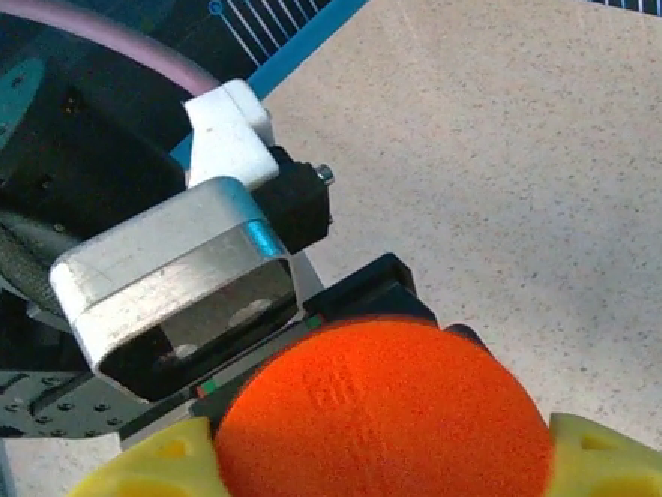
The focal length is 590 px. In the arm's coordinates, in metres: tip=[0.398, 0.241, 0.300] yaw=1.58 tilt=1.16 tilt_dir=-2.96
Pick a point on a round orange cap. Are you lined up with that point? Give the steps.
Round orange cap: at (379, 454)
Spot straight below the gripper: (392, 460)
Gap right in the image ≈ 0.003 m
Gap up in the image ≈ -0.003 m
Image right, in the arm's axes = (cos(yaw), sin(yaw)) = (cos(1.58), sin(1.58)) = (-0.009, 1.000)
Image up, in the arm's axes = (-sin(yaw), cos(yaw)) = (-1.000, -0.009)
Move = gap right × image right + gap up × image up = 0.003 × (-0.009, 1.000) + (-0.003) × (-1.000, -0.009) = (0.003, 0.003) m
Goal = tip + move = (0.398, 0.241) + (0.003, 0.003) = (0.401, 0.244) m
Length of the move = √(0.003² + 0.003²) = 0.004 m
Lined up (within 0.02 m)? 0.004 < 0.02, so yes
